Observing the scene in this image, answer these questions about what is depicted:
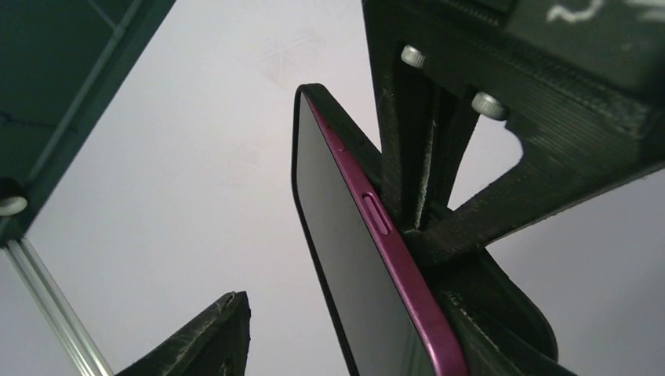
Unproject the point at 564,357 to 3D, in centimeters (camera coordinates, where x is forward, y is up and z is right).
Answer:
(37.7, -19.2, 25.9)

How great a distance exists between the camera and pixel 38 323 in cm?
66.8

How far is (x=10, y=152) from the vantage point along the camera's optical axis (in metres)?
1.65

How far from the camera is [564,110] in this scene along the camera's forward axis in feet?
0.16

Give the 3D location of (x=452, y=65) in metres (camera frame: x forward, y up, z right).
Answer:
(0.065, 0.023, 0.023)

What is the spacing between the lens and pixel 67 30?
1.51m

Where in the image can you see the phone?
(337, 235)

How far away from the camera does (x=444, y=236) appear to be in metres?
0.09

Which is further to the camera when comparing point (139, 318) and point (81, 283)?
point (81, 283)

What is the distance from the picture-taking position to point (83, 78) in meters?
1.69

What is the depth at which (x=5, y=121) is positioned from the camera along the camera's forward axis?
5.105 ft

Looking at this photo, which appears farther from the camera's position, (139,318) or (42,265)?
(42,265)

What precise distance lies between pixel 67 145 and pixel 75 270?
1522 mm

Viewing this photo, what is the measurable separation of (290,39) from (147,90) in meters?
0.28

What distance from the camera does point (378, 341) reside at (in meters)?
0.10

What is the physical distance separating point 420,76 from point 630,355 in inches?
17.82

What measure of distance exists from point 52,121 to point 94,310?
5.137 feet

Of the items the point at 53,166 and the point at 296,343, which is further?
the point at 53,166
